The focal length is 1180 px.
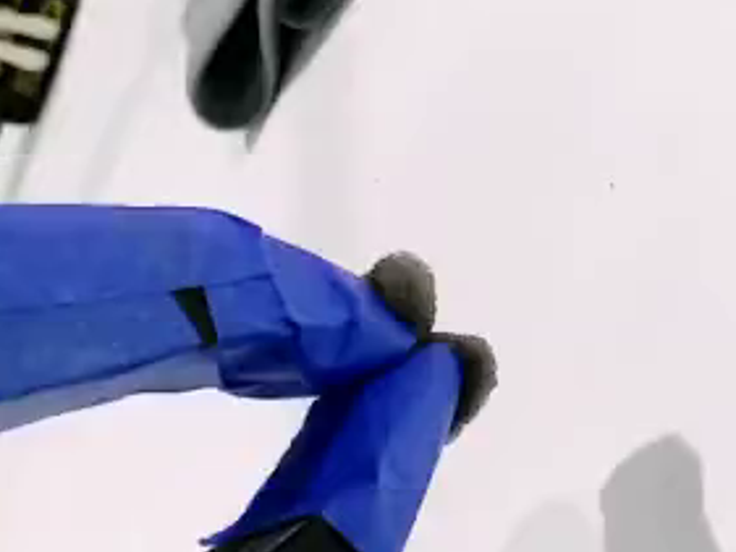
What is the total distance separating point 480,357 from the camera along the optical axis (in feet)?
0.64

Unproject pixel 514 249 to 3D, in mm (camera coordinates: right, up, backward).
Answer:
(24, 4, -192)

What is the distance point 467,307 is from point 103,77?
0.37 metres

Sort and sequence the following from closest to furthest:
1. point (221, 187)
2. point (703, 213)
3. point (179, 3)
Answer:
point (703, 213)
point (221, 187)
point (179, 3)

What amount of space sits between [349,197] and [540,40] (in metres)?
0.07

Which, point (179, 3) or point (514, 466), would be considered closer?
point (514, 466)

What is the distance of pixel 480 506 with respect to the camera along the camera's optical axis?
184 mm

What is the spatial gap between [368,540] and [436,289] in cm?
10.5

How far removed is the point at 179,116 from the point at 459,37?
0.20 metres

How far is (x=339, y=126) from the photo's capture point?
270 mm

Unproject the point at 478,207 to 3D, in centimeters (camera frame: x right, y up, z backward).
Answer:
(1.9, 1.2, -20.5)

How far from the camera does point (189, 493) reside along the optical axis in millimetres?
297

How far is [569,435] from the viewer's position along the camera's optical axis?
0.17m

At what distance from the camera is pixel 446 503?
0.638 ft

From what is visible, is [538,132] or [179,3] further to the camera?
[179,3]

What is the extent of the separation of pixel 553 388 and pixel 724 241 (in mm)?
39

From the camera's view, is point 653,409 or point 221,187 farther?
point 221,187

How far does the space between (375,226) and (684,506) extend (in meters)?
0.11

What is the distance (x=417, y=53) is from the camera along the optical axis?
0.788ft

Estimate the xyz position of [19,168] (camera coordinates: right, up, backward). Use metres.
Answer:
(-0.193, 0.061, -0.699)

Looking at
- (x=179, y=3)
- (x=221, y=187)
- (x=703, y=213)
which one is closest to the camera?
(x=703, y=213)

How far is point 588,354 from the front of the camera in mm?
168

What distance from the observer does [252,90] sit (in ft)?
1.05
